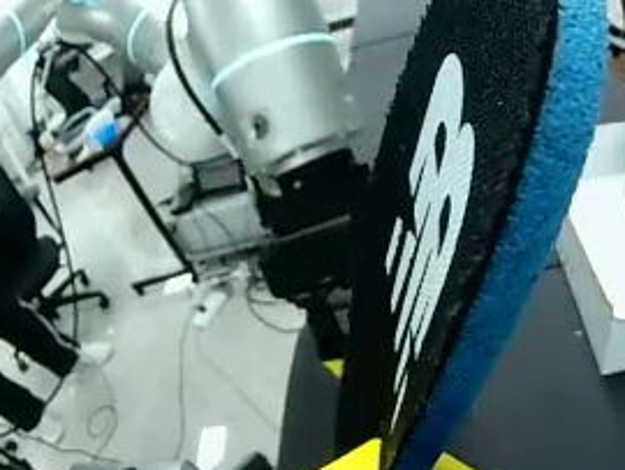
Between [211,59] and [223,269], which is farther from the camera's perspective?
[223,269]

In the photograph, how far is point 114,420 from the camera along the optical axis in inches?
68.83

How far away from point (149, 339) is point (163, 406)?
1.350 ft

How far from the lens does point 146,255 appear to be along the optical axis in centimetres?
259.0

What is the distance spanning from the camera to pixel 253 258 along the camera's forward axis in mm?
2164

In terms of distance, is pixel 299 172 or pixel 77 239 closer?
pixel 299 172

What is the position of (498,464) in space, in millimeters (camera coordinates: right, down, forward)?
(188, 240, 444)

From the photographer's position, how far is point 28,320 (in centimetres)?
189.7

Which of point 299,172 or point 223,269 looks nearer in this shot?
point 299,172

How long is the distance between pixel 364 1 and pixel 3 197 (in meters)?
2.005

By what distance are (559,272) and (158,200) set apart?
2.627 metres

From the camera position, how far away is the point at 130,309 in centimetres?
228.2

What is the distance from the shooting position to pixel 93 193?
3668 mm

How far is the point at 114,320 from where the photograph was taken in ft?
7.408

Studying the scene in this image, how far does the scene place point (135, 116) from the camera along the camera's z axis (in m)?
2.001

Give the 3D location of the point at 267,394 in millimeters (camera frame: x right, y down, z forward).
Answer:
(-164, 533, 1597)

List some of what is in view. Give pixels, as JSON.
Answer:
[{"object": "insole", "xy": [466, 186]}]

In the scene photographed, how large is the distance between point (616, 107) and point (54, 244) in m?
2.350
